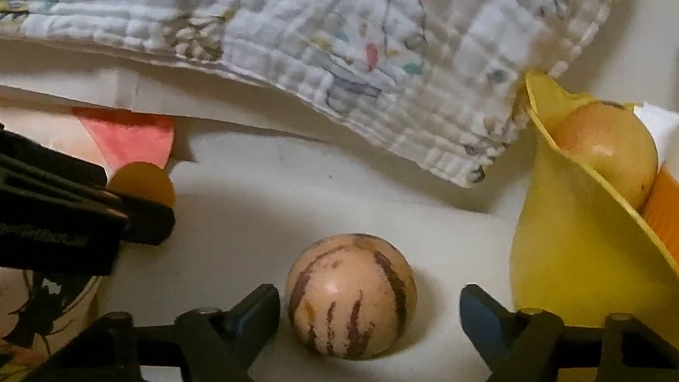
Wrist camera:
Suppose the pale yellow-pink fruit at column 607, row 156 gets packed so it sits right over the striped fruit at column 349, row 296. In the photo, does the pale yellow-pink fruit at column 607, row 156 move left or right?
left
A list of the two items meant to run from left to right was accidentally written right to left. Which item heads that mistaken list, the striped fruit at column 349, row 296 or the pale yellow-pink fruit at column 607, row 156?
the pale yellow-pink fruit
